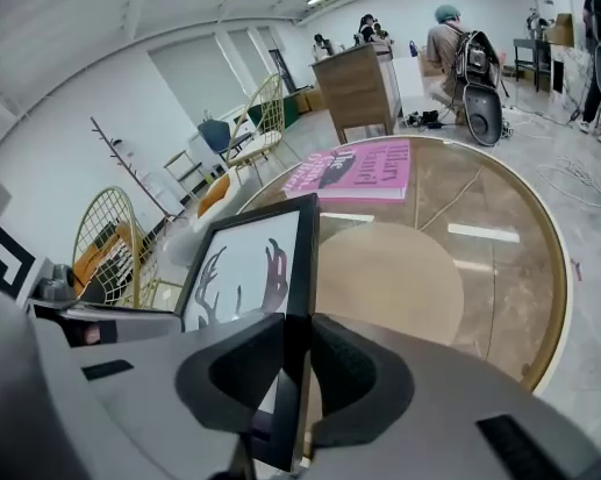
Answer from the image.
Prompt: Where in the image do you see the pink book, and how far from the camera (in cm)? Write "n/a" for anything that's not in the picture.
Response: (355,169), 28.9 centimeters

Prompt: Is there a wooden cabinet in view?
Response: Yes

